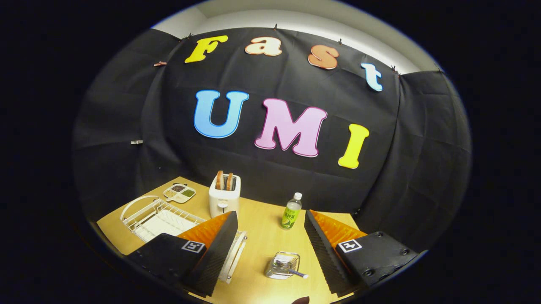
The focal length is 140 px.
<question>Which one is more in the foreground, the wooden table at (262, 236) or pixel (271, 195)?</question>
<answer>Between pixel (271, 195) and the wooden table at (262, 236), the nearer to the camera turns out to be the wooden table at (262, 236).</answer>
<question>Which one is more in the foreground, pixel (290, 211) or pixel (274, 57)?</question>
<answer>Between pixel (274, 57) and pixel (290, 211), the nearer to the camera turns out to be pixel (290, 211).</answer>
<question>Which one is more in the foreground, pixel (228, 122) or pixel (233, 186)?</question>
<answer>Between pixel (233, 186) and pixel (228, 122), the nearer to the camera turns out to be pixel (233, 186).</answer>
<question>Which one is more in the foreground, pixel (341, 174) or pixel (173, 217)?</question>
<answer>Between pixel (173, 217) and pixel (341, 174), the nearer to the camera turns out to be pixel (173, 217).</answer>
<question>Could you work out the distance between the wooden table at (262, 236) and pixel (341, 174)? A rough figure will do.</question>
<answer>The distance of the wooden table at (262, 236) from pixel (341, 174) is about 60 centimetres.</answer>
